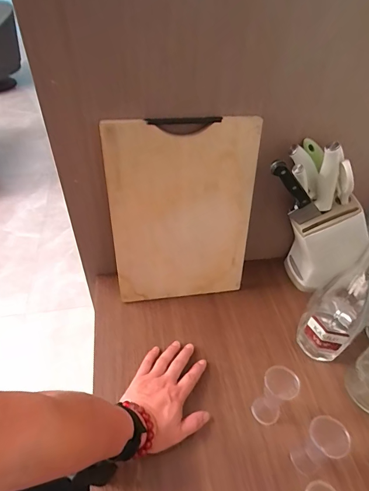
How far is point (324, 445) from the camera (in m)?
0.422
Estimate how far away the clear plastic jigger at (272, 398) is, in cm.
48.7
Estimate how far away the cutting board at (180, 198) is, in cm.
57.4
